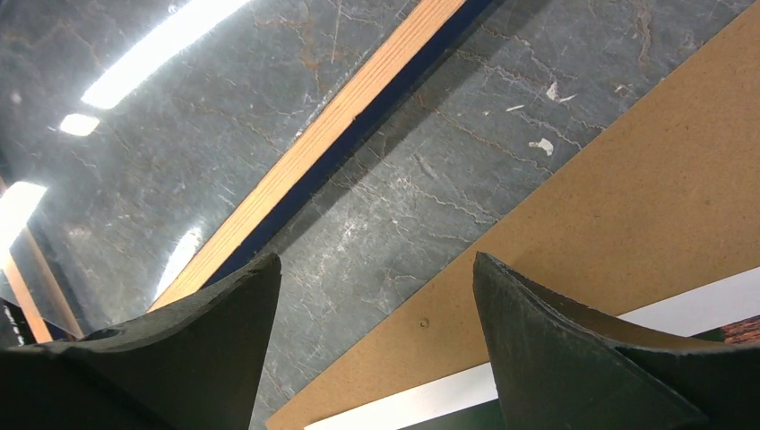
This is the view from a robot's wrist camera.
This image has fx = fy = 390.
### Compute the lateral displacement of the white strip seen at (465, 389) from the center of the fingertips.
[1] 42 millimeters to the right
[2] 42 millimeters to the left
[1] 42 millimeters to the right

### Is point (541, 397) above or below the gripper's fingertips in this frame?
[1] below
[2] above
[1] below

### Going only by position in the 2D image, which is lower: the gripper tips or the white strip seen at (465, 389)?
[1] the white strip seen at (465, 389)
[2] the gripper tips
[1] the white strip seen at (465, 389)

